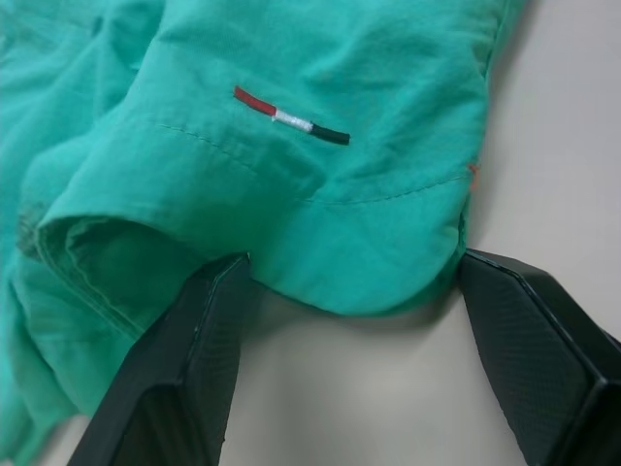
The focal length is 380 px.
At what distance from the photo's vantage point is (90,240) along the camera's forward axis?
84mm

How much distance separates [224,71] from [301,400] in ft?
0.301

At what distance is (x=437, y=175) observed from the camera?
0.091m

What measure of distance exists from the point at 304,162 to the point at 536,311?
0.204ft

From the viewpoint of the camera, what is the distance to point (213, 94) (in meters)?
0.096

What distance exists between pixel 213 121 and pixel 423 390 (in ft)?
0.272

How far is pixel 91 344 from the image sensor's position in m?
0.100

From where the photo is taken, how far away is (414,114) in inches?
3.72

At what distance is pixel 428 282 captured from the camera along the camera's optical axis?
0.290 feet

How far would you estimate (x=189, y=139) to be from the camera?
87 mm

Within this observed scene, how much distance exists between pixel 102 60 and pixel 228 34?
60 mm

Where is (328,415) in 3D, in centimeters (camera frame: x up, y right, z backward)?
(-4.8, 0.5, -10.1)

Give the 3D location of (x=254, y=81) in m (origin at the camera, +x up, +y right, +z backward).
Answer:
(0.041, -0.015, -0.104)

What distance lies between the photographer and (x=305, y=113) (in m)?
0.103

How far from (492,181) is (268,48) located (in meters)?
0.073

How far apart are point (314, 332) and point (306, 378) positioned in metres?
0.013

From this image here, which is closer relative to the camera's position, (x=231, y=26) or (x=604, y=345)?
(x=604, y=345)

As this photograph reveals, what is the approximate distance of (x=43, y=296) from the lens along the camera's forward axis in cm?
9.6

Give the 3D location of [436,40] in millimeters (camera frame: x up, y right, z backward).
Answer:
(47, 31, -93)

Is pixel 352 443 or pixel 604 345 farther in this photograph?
pixel 352 443
